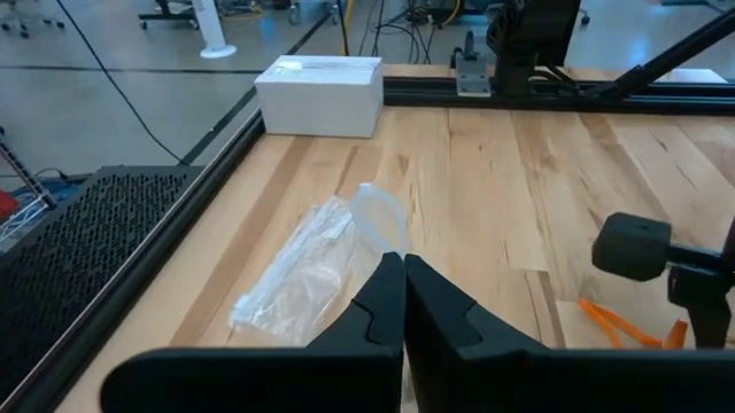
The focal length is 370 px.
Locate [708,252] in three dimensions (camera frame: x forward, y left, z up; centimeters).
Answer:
(22.3, -20.5, -2.6)

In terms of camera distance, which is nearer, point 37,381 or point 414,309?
point 414,309

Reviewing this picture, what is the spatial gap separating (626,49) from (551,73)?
2.828 meters

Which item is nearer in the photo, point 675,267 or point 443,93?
point 675,267

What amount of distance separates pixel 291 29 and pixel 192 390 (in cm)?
412.3

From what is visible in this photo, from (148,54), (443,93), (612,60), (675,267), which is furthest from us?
(148,54)

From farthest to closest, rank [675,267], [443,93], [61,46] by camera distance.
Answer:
1. [61,46]
2. [443,93]
3. [675,267]

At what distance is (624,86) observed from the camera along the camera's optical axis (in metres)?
0.530

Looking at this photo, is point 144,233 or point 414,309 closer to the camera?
point 414,309

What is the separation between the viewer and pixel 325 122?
518mm

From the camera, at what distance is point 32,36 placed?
12.969ft

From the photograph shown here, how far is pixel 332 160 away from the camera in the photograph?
488 mm

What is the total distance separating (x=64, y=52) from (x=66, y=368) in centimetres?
447.2

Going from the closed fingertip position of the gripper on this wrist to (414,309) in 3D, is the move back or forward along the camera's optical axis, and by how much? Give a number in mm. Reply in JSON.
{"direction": "back", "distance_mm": 27}

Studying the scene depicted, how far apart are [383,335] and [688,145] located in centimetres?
59.2

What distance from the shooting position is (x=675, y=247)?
0.229m

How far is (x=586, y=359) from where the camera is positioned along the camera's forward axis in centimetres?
3.5

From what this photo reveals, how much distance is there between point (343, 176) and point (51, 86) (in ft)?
11.467

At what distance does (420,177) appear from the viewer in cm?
45.0

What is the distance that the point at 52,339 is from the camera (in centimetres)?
47.0

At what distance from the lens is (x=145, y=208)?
0.670 metres

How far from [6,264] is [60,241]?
0.236 feet

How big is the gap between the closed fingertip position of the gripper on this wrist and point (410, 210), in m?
0.297

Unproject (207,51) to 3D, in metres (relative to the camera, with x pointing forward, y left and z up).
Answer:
(3.142, 1.390, 1.355)

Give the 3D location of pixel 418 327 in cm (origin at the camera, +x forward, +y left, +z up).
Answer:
(8.1, -1.0, -2.6)

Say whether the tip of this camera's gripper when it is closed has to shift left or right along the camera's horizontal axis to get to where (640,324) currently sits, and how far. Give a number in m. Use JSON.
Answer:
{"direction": "right", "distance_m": 0.201}

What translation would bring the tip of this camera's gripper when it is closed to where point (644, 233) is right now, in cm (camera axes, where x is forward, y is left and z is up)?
(12.3, -16.3, 0.4)
